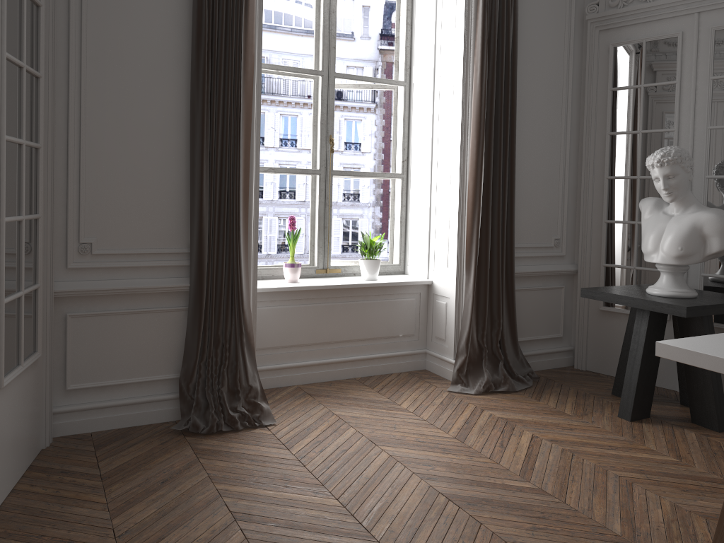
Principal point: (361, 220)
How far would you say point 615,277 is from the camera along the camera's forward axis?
472 centimetres

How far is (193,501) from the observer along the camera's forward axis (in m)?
2.64

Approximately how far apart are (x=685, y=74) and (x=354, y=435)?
10.8 feet

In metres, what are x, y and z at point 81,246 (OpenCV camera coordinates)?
(-1.49, 0.14, 3.32)

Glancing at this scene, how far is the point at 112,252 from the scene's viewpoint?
11.1 feet

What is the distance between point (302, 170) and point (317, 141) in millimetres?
324

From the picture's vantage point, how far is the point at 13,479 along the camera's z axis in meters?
2.72

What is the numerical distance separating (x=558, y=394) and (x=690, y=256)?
1273 mm

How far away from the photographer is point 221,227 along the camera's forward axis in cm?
359

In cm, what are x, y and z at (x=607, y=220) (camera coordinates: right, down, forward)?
(187, 0, 474)

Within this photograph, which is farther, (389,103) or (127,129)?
(389,103)

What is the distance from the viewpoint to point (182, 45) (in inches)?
139

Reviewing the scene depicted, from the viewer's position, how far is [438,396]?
4142 millimetres

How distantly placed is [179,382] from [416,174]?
94.2 inches

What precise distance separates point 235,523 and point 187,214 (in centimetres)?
174

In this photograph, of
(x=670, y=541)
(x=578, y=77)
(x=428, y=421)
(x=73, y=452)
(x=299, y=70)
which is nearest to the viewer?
(x=670, y=541)

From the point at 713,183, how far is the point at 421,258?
2091mm

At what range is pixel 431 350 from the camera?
4745mm

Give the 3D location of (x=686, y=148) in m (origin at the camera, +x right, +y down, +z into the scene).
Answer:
(2.25, -0.50, 4.35)

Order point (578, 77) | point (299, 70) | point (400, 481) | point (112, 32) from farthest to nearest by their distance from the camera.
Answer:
point (578, 77)
point (299, 70)
point (112, 32)
point (400, 481)

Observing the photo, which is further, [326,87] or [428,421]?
[326,87]

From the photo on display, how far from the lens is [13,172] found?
2.65 meters
